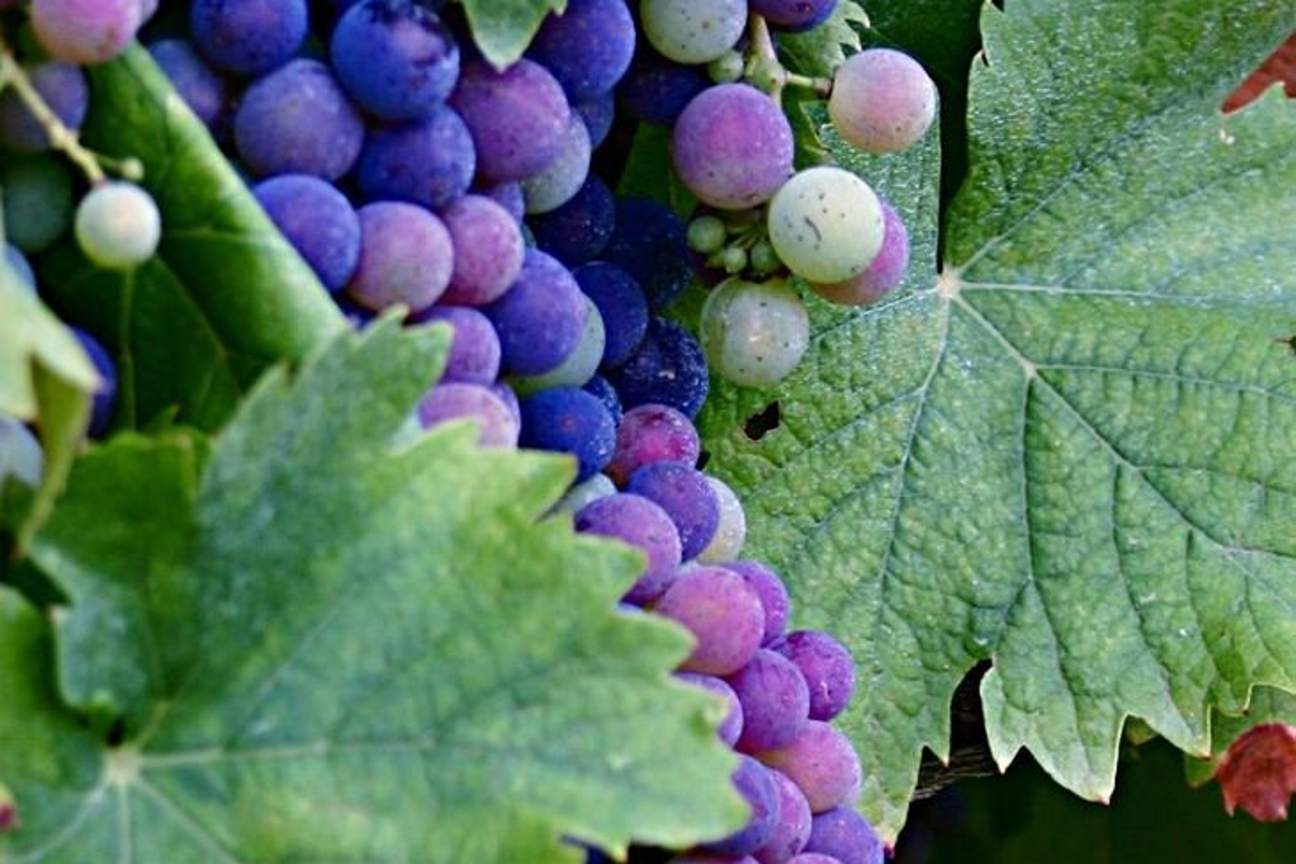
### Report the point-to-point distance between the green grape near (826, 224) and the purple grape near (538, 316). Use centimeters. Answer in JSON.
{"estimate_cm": 4.1}

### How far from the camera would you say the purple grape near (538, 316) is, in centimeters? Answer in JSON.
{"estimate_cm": 39.3}

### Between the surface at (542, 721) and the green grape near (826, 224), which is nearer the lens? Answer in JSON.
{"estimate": "surface at (542, 721)"}

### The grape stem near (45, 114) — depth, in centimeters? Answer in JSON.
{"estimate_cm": 36.3}

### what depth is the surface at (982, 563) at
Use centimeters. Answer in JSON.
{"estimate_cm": 46.7}

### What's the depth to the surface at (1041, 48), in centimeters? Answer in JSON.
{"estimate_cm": 47.5}

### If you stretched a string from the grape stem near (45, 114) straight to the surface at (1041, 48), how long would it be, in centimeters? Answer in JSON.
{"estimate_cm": 16.4}

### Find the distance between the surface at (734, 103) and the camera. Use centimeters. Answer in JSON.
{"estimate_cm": 41.7}

